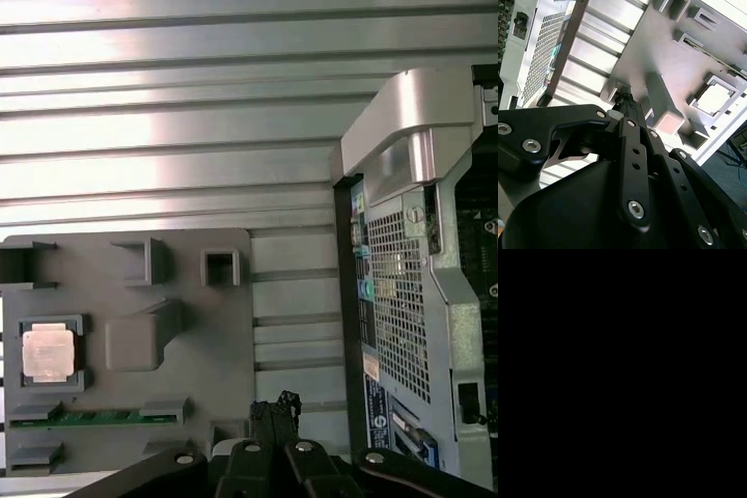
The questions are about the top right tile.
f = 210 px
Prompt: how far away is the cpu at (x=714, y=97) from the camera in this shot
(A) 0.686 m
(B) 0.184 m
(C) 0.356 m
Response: C

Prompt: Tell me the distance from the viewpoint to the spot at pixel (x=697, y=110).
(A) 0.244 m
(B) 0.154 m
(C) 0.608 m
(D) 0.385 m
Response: D

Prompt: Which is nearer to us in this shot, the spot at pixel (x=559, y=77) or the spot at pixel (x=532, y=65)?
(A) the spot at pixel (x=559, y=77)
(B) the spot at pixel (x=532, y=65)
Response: B

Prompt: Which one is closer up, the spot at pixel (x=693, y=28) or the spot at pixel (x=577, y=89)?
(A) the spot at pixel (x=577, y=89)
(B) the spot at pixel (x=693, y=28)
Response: B

